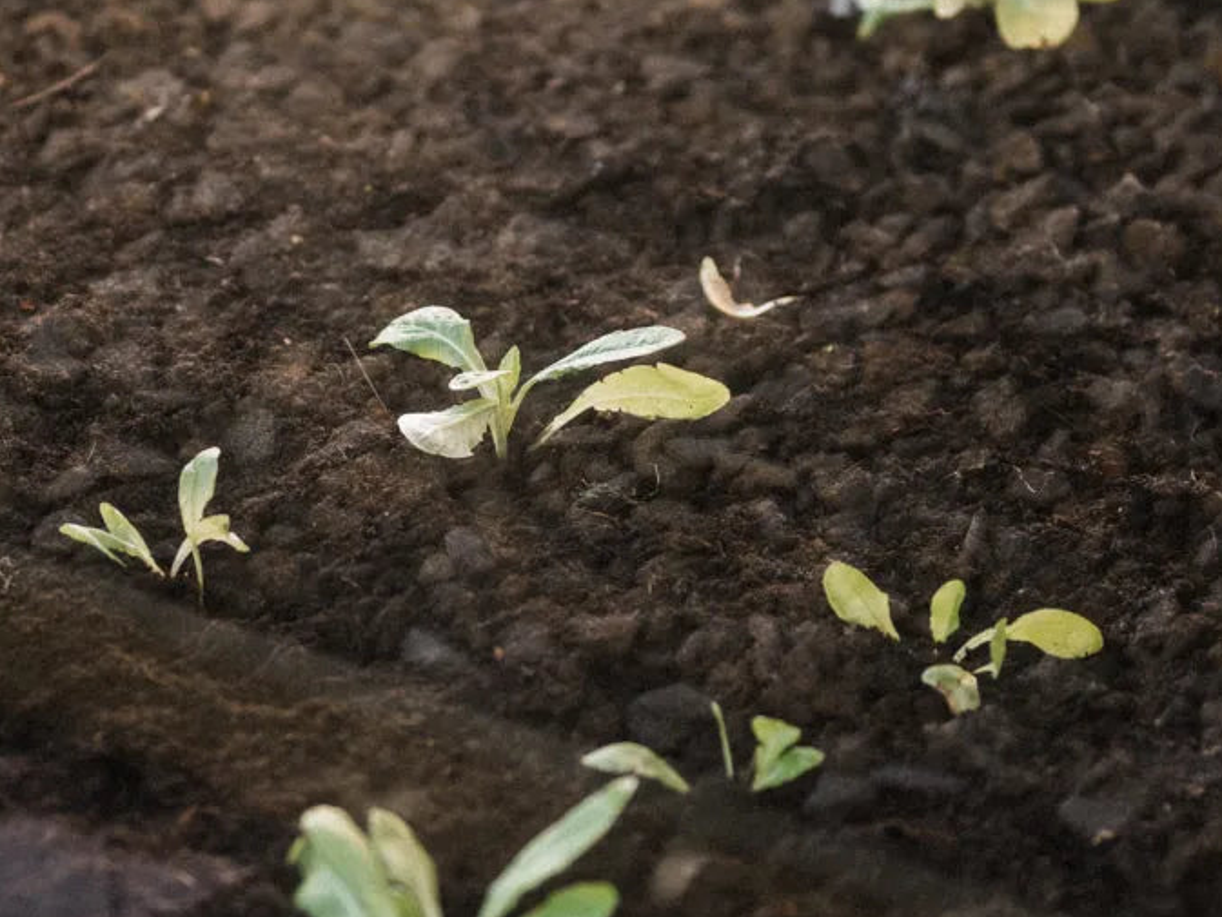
the surface at column 338, row 398 camera distance:
1.80 meters
est. distance the seedling @ column 520, row 385 to the surface at column 1188, row 404:
0.32 meters
depth to the seedling @ column 520, row 385:
1.85 meters
3D distance between the surface at column 1075, row 640 and the surface at column 338, row 398:
0.34 meters
camera depth of the surface at column 1075, row 640:
1.72 meters
